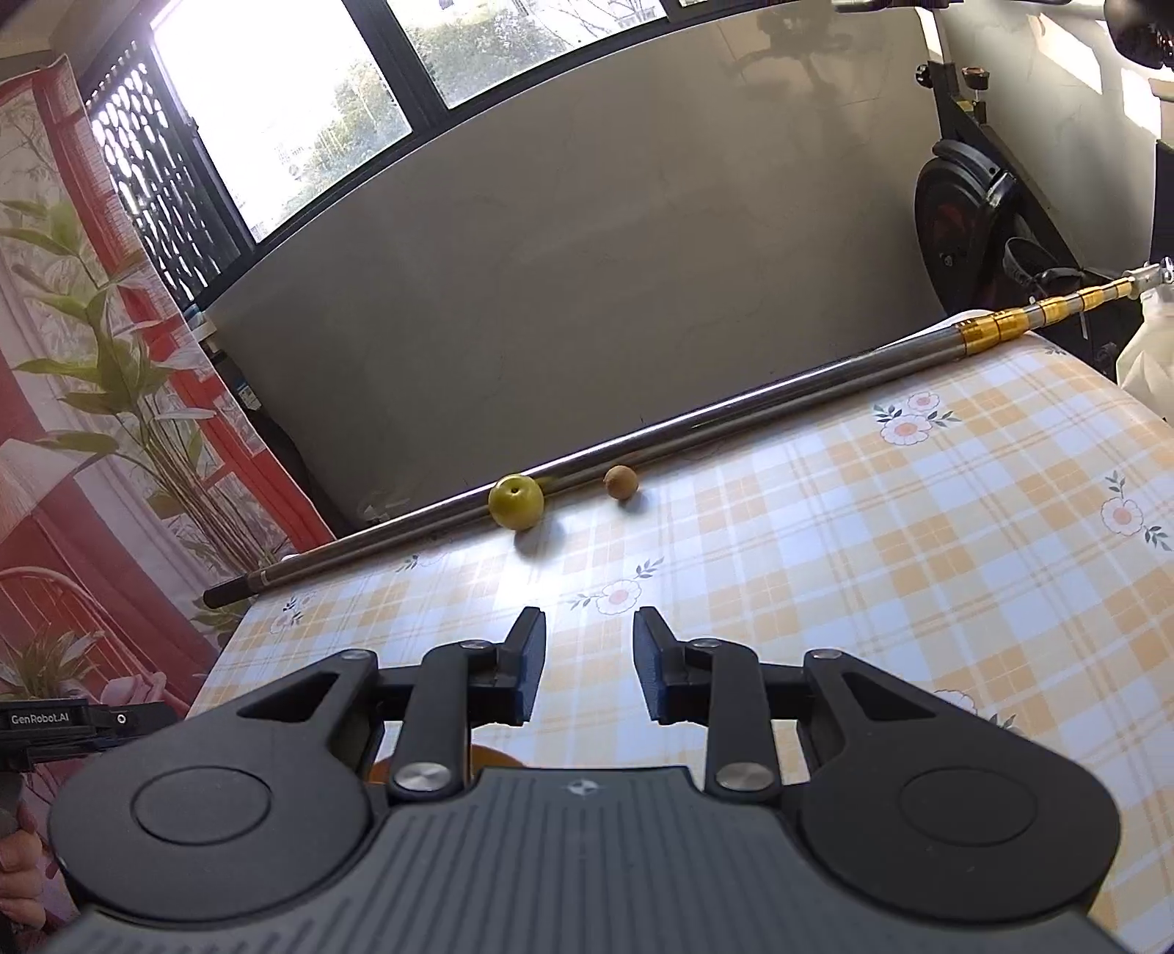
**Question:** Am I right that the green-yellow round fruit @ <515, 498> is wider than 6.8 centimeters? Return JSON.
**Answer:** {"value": false}

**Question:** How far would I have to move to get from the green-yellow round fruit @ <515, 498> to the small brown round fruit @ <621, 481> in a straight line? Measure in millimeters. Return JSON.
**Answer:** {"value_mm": 89}

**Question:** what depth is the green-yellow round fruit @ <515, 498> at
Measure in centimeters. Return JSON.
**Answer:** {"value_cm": 44.8}

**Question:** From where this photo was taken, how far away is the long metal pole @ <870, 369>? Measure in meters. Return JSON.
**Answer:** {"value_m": 0.399}

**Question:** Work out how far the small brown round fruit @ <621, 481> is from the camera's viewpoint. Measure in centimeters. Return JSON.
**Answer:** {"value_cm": 43.2}

